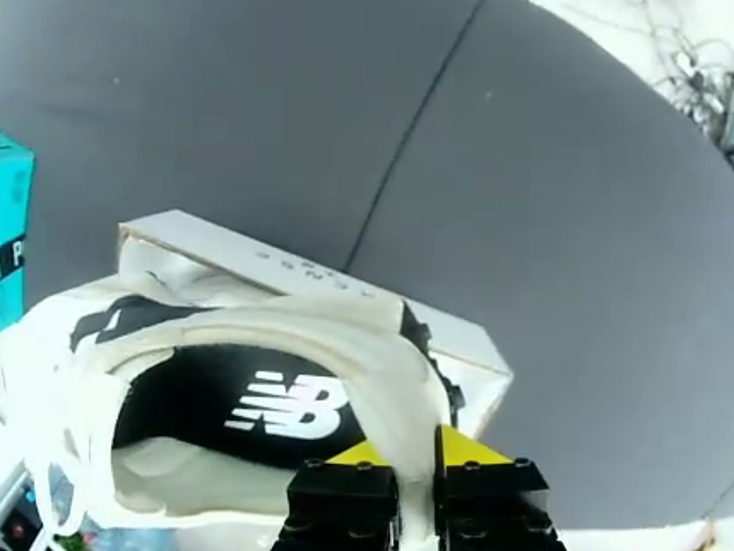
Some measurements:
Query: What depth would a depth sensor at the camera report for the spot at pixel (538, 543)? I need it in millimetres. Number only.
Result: 55
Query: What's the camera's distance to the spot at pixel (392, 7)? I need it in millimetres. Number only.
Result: 299
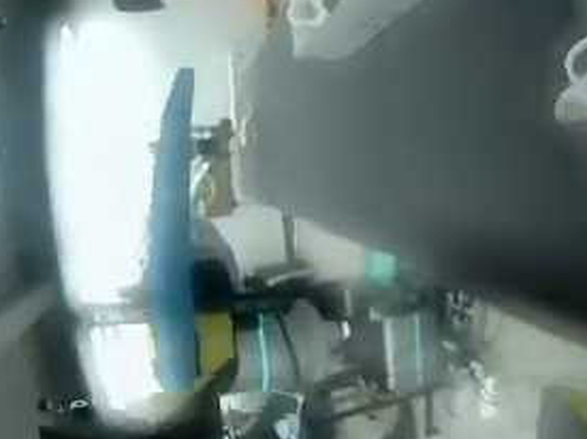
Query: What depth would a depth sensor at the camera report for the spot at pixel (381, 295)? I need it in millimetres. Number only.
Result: 2292
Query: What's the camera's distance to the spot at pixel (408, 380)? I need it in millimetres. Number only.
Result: 2019
